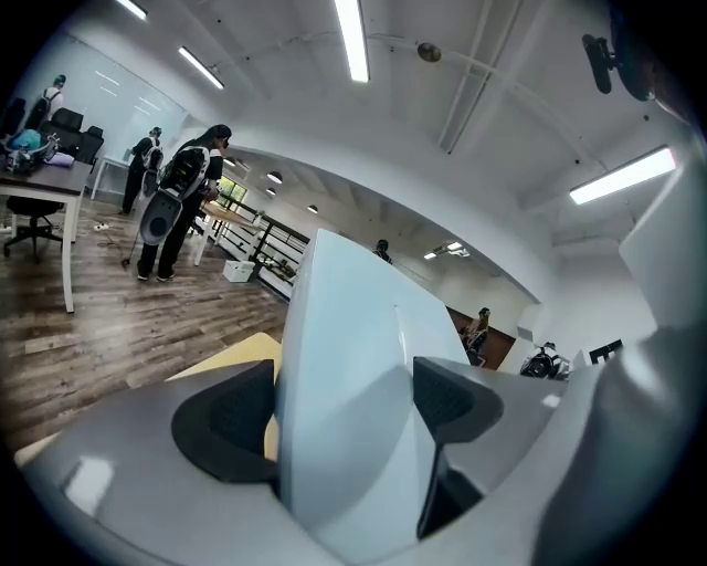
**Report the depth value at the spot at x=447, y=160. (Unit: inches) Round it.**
84 inches.

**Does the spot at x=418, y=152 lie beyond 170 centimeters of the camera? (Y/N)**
Y.

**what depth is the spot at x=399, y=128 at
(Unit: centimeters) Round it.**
221 centimeters.

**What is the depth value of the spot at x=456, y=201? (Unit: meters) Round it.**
2.18 meters.

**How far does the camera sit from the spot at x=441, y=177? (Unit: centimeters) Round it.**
220 centimeters.

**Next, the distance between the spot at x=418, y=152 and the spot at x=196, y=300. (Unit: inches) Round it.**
142 inches.

